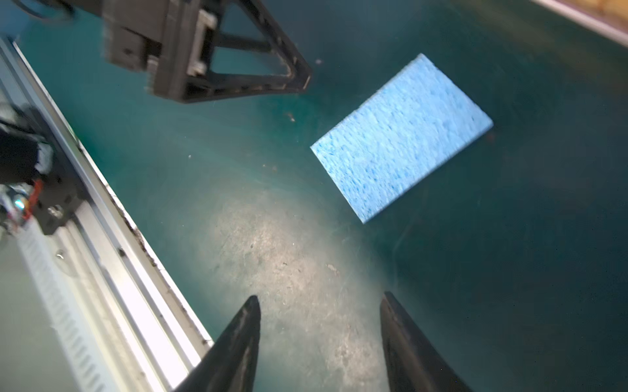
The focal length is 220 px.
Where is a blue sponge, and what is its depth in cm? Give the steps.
Position in the image: (419, 120)
Edges: (370, 97), (428, 173)
Size in the image = √((428 − 370)² + (173 − 97)²) = 96 px
Actual size ≈ 8.3 cm
Depth = focal length × actual size / size in the image = 220 × 8.3 / 96 = 19.0 cm
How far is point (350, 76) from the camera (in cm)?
21.6
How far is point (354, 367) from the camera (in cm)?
17.5
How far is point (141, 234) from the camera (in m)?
0.247
